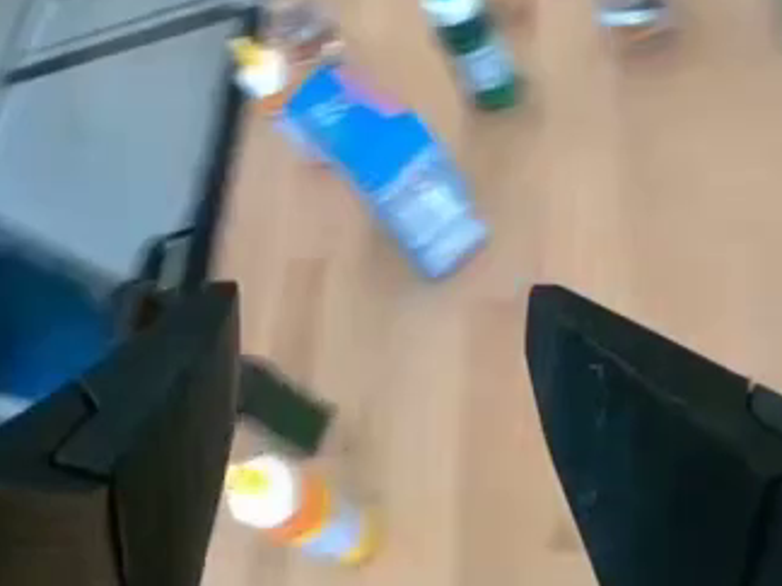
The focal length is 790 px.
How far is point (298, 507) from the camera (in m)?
0.341
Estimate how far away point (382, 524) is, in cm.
40.6
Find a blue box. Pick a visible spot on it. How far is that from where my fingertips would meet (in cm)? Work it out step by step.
Where the fingertips would meet: at (394, 318), depth ≈ 10.9 cm
Blue box: at (365, 133), depth ≈ 38.3 cm
Forward = object depth − fingertip depth = 38.3 − 10.9 = 27.4 cm
Right of the fingertips ≈ 1.3 cm
Down from the fingertips ≈ -4.3 cm
Total distance = √(forward² + right² + down²) = √(27.4² + 1.3² + (-4.3)²) = 27.8 cm
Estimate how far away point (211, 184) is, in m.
0.602
